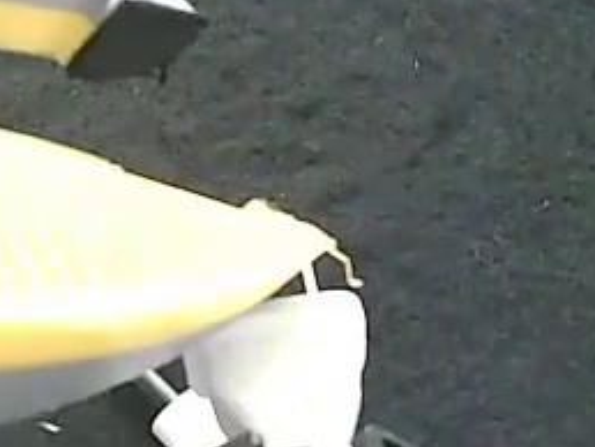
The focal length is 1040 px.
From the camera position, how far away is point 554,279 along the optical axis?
20.8 cm

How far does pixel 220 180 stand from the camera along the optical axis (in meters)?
0.211

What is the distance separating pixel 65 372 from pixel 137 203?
0.069ft

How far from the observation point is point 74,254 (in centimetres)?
9.5

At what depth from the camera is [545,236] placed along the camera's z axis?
212 millimetres

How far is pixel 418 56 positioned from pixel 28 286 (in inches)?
6.12

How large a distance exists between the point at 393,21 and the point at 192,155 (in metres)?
0.056

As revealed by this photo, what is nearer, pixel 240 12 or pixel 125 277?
pixel 125 277

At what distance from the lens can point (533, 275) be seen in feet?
0.682

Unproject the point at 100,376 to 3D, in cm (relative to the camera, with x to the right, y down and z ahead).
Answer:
(-1.8, 1.4, 9.5)

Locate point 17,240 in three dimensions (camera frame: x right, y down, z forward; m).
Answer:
(-0.023, 0.002, 0.091)

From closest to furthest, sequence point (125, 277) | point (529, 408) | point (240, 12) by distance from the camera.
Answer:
point (125, 277), point (529, 408), point (240, 12)

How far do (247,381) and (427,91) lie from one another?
0.371 ft

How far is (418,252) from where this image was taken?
20.8 centimetres

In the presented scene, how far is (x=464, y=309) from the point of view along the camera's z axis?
0.203 metres

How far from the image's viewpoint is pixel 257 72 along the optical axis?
224 mm

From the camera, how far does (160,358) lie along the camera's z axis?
101mm

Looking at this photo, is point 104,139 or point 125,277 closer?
point 125,277

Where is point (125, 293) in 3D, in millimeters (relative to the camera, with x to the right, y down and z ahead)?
(-15, 6, 96)

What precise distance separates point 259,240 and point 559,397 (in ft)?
0.332

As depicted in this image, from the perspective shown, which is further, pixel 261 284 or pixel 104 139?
pixel 104 139

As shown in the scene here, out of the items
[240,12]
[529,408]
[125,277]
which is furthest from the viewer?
[240,12]

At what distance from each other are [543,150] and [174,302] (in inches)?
5.47
